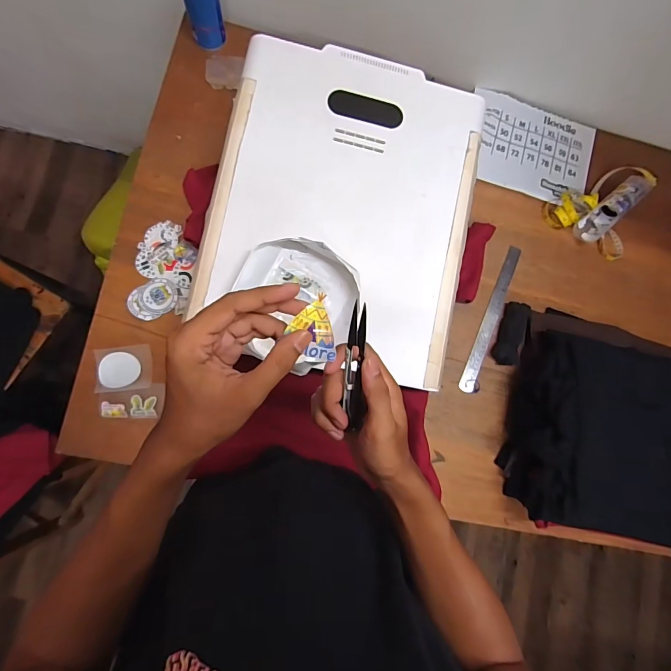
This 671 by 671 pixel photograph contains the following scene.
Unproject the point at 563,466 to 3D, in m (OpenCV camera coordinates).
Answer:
(0.381, 0.219, 0.629)

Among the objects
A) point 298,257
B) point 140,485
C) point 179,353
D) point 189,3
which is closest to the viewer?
point 179,353

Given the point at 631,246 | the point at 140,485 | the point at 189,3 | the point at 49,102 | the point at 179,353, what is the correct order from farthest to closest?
the point at 49,102 > the point at 631,246 > the point at 189,3 > the point at 140,485 > the point at 179,353

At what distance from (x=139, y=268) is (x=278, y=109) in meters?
0.379

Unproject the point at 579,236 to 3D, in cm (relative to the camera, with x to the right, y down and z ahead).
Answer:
(52.3, -21.2, 80.7)

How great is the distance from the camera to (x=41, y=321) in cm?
90.2

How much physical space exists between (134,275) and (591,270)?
94.2 cm

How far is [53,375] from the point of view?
1.051m

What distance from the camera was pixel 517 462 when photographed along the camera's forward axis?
0.709 meters

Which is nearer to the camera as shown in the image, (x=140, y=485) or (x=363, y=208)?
(x=140, y=485)

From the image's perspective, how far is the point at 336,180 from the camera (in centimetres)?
59.7

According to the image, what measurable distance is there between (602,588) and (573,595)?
141 millimetres

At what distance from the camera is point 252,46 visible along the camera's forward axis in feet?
1.969

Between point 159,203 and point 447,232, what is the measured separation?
1.777 feet

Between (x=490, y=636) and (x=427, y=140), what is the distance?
2.155ft

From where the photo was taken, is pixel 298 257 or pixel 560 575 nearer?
pixel 298 257

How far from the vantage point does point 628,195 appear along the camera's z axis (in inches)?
31.24

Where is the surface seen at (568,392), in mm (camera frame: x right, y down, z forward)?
(406, 99, 657)

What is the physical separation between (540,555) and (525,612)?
22.9 cm

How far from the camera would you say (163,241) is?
717 mm

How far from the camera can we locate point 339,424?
1.110ft

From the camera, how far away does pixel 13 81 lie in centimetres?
145.8

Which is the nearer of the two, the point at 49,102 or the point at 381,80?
the point at 381,80
